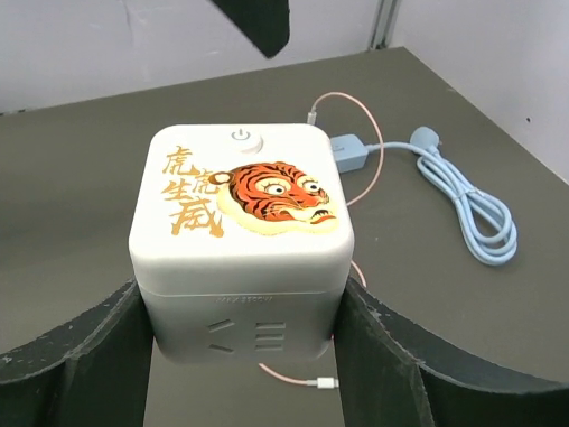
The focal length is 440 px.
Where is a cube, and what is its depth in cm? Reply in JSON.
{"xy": [242, 231], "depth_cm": 10.4}
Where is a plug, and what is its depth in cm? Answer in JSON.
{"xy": [425, 139], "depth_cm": 58.8}
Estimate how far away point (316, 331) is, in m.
0.12
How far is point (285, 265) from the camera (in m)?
0.10
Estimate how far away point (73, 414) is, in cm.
7.8
